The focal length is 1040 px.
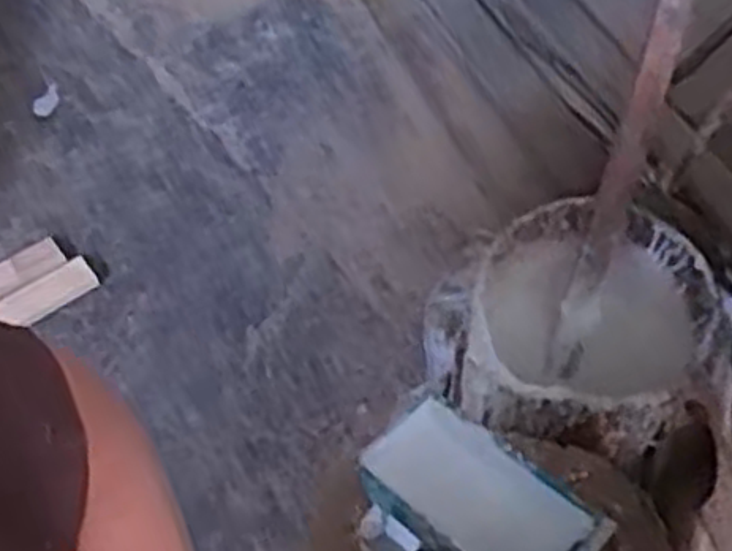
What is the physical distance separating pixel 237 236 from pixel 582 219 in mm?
722

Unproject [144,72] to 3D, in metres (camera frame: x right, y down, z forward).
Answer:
(-0.446, -0.409, 2.098)

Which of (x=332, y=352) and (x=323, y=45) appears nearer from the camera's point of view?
(x=332, y=352)

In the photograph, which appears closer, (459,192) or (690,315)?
(690,315)

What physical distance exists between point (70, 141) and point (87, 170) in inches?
3.48

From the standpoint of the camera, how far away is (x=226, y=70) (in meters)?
2.13

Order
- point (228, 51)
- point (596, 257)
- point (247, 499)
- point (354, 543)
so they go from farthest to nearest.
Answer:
1. point (228, 51)
2. point (247, 499)
3. point (596, 257)
4. point (354, 543)

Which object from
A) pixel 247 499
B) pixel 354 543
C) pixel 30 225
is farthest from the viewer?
pixel 30 225

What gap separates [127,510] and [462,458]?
582 mm

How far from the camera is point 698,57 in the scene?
2.04m

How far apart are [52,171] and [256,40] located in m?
0.52

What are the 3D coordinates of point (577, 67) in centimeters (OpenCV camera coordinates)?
(41.5, -40.8, 209.0)

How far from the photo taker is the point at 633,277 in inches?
53.06

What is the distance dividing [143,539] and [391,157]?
1.68m

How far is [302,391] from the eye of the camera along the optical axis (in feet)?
5.46

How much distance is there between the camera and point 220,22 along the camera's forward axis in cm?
222.7

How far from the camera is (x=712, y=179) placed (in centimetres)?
183.2

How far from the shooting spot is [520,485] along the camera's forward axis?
891mm

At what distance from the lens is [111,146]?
198.4 cm

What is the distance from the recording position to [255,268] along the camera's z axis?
1.81 metres

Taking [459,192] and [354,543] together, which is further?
[459,192]

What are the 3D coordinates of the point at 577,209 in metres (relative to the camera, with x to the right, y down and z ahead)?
(0.266, -0.082, 1.334)

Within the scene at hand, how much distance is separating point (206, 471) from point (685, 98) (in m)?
1.24
